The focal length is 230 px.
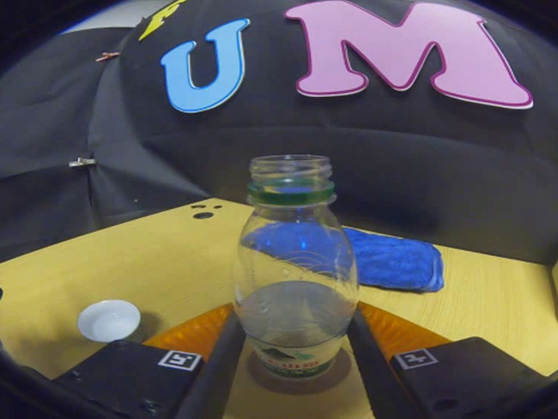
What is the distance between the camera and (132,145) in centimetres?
66.4

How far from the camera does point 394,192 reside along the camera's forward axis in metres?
0.419

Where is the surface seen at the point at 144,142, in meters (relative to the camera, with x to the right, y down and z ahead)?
(-0.481, -0.285, 0.666)

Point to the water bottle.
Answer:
[294, 273]

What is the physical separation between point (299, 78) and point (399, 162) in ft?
0.943

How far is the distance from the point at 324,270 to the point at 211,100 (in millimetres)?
635

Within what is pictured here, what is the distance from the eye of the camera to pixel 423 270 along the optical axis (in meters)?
0.255

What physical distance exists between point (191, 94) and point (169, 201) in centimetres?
44.1

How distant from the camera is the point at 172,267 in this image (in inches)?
12.65

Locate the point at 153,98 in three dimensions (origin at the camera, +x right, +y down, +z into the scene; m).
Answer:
(-0.428, -0.436, 0.577)

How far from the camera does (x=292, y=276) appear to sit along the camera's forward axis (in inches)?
3.70

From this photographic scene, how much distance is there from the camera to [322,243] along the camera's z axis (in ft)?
0.318

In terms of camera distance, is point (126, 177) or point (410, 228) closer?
point (410, 228)

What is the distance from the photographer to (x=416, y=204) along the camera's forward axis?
0.401m

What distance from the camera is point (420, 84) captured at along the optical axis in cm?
27.9

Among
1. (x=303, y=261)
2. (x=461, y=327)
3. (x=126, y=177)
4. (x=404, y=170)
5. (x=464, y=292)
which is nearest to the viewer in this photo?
(x=303, y=261)

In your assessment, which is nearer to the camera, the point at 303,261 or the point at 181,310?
the point at 303,261

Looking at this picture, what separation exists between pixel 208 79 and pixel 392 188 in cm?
57.8
